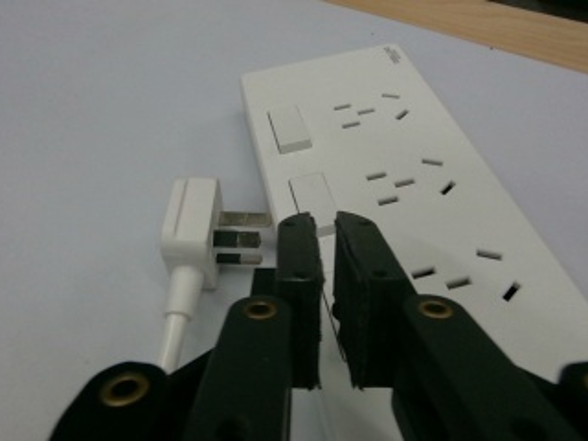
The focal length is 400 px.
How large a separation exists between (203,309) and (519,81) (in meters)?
0.209

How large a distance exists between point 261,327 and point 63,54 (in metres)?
0.305

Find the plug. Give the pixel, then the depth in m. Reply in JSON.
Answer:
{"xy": [197, 225], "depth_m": 0.140}

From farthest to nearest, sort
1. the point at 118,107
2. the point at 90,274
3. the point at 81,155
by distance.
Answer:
the point at 118,107, the point at 81,155, the point at 90,274

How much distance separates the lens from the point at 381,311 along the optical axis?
7.4 cm

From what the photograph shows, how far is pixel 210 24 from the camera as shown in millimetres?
293

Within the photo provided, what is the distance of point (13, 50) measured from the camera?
293 mm

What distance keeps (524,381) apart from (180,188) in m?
0.125

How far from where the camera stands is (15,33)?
30.9cm

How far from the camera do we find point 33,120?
0.239 meters

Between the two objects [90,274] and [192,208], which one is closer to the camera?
[192,208]

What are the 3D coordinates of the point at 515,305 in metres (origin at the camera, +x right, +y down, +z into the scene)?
(0.068, 0.026, 0.122)

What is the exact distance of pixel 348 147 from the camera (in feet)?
0.549

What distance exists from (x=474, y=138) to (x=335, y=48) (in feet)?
0.364

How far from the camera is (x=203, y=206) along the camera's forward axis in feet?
0.476

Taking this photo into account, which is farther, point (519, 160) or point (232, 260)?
point (519, 160)

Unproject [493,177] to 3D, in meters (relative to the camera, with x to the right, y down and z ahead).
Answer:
(0.075, -0.016, 0.152)

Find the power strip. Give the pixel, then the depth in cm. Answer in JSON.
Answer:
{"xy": [416, 184], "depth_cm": 15.3}

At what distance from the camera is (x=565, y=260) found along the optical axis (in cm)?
15.9
